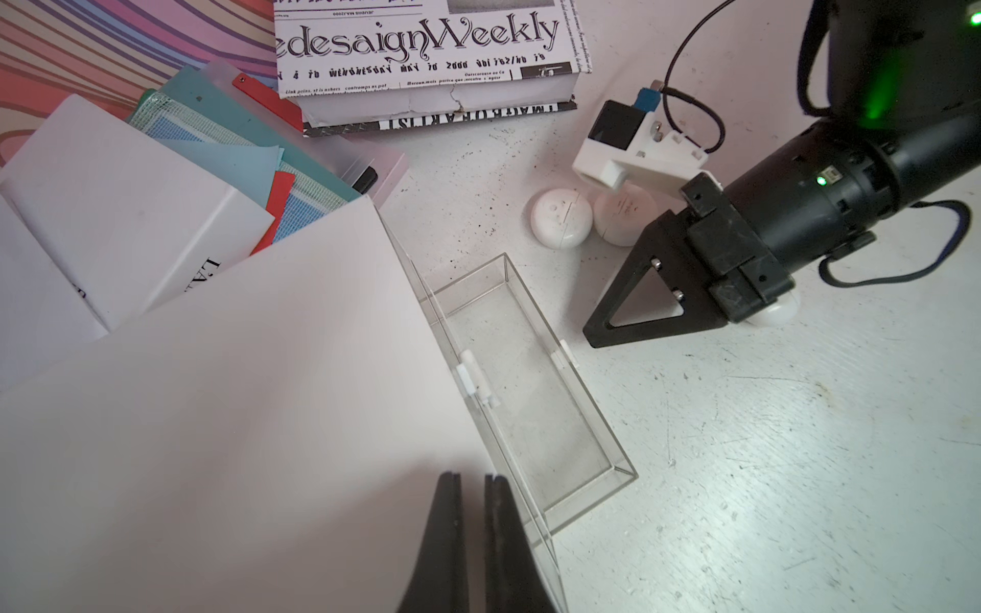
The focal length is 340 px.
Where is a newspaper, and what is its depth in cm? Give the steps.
Position in the image: (349, 45)
Endpoints: (276, 48), (581, 30)
Span in pixels = sqrt((581 - 276)^2 + (48 - 30)^2) = 306 px
Physical span: about 25.0 cm
Distance = focal length * physical span / span in pixels = 340 * 25.0 / 306 = 27.8 cm
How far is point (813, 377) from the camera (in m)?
0.237
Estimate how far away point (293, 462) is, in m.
0.107
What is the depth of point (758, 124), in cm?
30.7
